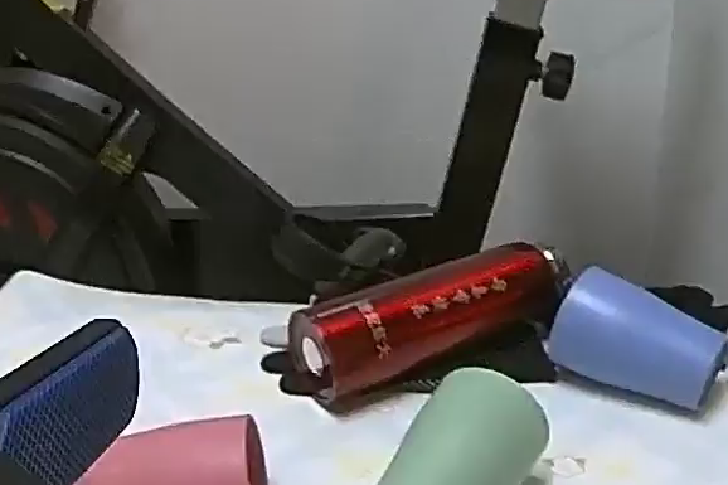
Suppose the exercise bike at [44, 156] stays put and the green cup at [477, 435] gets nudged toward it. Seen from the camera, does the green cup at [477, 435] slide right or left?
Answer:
Left.
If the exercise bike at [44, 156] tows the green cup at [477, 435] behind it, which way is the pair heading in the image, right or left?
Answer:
Left.
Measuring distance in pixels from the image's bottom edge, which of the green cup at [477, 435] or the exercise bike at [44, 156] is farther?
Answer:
The exercise bike.
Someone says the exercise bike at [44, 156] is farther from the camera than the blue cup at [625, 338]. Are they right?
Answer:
Yes.
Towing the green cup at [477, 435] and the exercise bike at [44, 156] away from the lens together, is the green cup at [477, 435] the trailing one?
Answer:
Yes.
